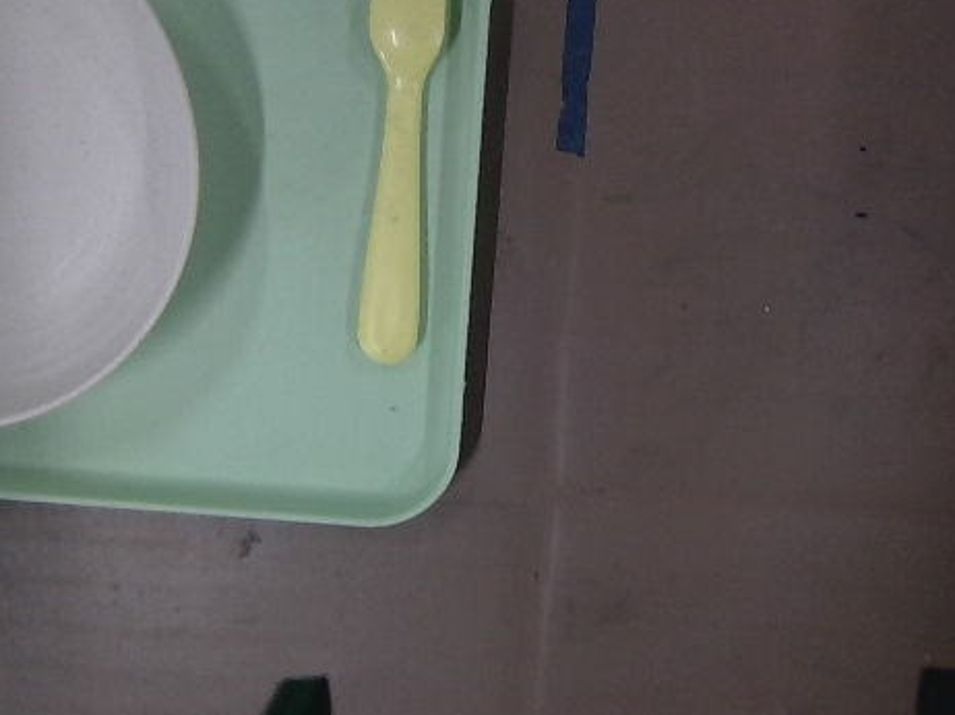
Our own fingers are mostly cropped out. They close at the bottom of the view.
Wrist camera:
Q1. The fork near (408, 7) — left of the gripper or not? Return a boolean.
A1. True

Q2. please estimate depth for the plate near (54, 122)
Use centimetres. Just the number.
A2. 35.6

Q3. what sideways move puts the gripper in line with the plate near (54, 122)? Use centimetres. Just the number. Count right as positive.
A3. -19.7

